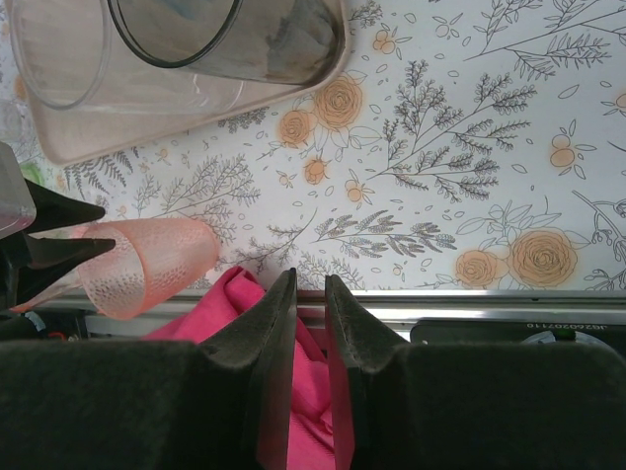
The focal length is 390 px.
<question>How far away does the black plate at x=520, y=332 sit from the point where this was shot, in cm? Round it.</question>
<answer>26 cm.</answer>
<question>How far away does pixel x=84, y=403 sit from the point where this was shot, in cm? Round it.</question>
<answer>3 cm.</answer>
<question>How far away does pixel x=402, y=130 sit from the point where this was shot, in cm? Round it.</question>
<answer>28 cm.</answer>
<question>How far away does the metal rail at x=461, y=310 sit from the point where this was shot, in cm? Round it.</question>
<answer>28 cm.</answer>
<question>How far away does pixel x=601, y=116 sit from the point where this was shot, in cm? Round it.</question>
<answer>23 cm.</answer>
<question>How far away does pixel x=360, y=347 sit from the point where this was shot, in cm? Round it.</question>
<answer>8 cm.</answer>
